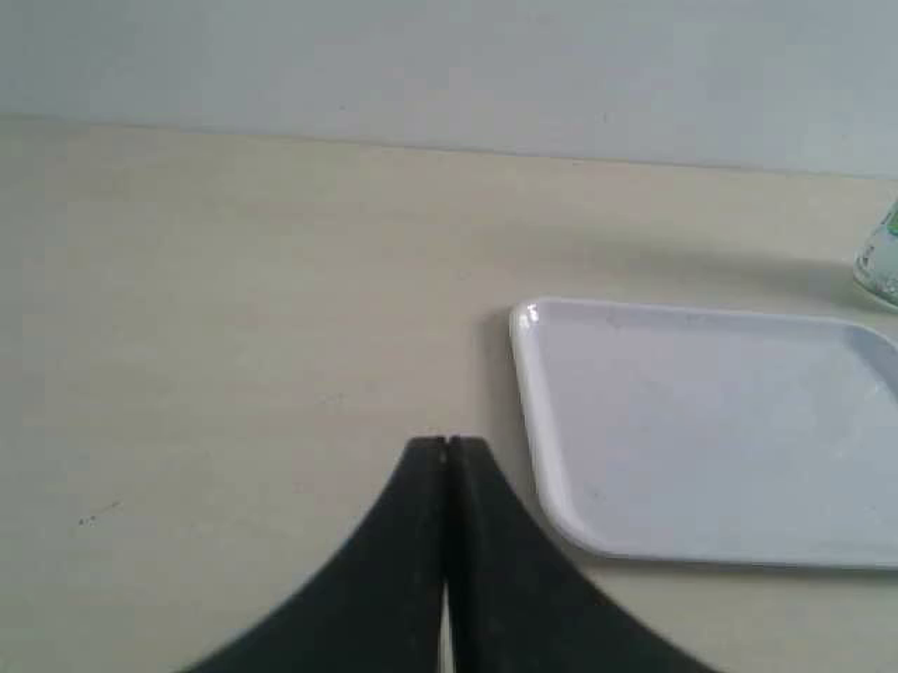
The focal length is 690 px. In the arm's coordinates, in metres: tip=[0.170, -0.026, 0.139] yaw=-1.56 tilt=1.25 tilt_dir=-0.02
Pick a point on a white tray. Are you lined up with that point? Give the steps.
White tray: at (716, 435)
Spot straight below the gripper: below the picture
Offset right in the picture: about 0.172 m
Offset up in the picture: about 0.189 m
Picture right, in the arm's axes = (cos(yaw), sin(yaw)) = (cos(-1.56), sin(-1.56)) = (0.011, -1.000)
Picture up, in the arm's axes = (-sin(yaw), cos(yaw)) = (1.000, 0.011)
Move = offset right * picture right + offset up * picture up = 0.172 * (0.011, -1.000) + 0.189 * (1.000, 0.011) = (0.191, -0.170) m
Target = tip + move = (0.170, -0.026) + (0.191, -0.170) = (0.361, -0.196) m
Distance to move = sqrt(0.191^2 + (-0.170)^2) = 0.256 m
Lined up (within 0.02 m)? 0.256 >= 0.02, so no
